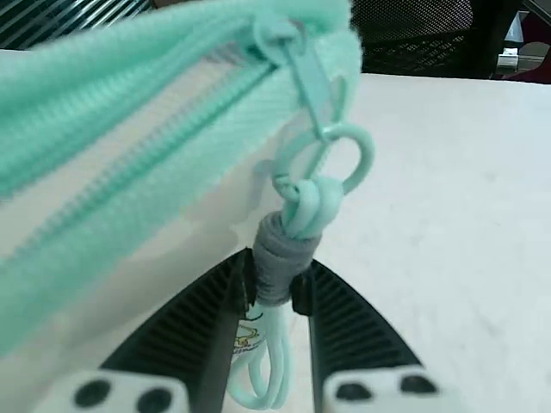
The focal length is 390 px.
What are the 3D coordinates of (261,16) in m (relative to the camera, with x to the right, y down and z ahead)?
(-0.006, -0.050, 0.103)

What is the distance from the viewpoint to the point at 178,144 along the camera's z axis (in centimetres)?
10.1

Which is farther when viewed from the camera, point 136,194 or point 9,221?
point 9,221

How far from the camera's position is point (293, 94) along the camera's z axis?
11.0 cm

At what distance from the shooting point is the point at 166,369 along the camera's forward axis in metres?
0.09

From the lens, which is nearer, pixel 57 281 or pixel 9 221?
pixel 57 281

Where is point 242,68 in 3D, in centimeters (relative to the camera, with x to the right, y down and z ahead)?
(-1.1, -3.7, 10.5)

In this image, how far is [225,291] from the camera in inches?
4.65

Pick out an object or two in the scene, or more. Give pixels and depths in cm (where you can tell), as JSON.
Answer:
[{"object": "slider", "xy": [280, 34], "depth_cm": 10.4}, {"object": "zipper", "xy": [129, 172]}]

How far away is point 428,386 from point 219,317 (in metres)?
0.06

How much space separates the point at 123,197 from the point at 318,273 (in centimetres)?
6.6

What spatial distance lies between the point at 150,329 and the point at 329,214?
58mm

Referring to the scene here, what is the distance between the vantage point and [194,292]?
115 mm

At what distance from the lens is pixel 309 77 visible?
0.11 m

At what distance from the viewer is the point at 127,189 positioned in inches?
3.92

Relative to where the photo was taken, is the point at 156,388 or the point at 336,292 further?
the point at 336,292

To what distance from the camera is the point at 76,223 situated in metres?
0.10
